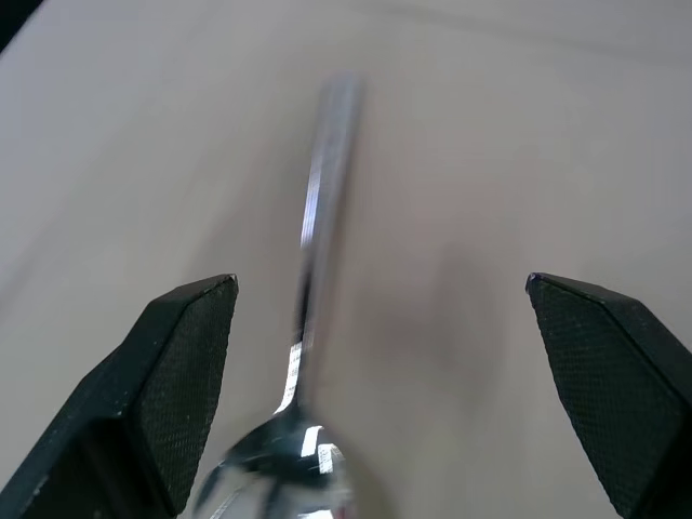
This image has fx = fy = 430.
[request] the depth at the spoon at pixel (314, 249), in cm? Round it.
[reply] 14 centimeters.
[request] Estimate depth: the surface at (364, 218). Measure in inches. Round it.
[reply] 6 inches.
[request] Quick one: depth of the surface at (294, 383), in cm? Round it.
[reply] 12 centimeters.
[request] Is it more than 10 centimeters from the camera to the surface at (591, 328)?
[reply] No.
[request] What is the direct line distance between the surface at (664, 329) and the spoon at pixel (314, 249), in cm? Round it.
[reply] 9 centimeters.
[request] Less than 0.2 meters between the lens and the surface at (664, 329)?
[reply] Yes.
